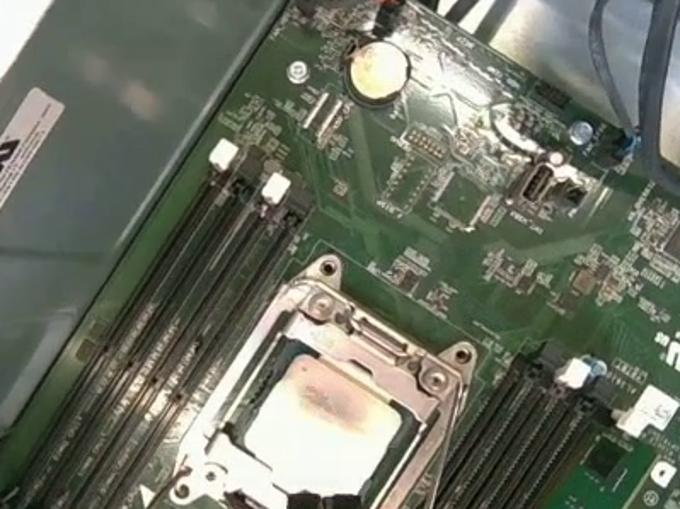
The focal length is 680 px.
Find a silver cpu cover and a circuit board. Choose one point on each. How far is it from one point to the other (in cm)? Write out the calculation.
Silver cpu cover: at (329, 406), depth ≈ 22.8 cm
Circuit board: at (488, 218), depth ≈ 23.6 cm
Gap across the image ≈ 8.5 cm
Depth gap = 23.6 − 22.8 = 0.8 cm
Straight-line distance = √(gap across the image² + depth gap²) = √(8.5² + 0.8²) = 8.5 cm
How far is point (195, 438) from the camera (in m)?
0.236
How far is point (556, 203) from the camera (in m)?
0.235
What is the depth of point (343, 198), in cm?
23.7
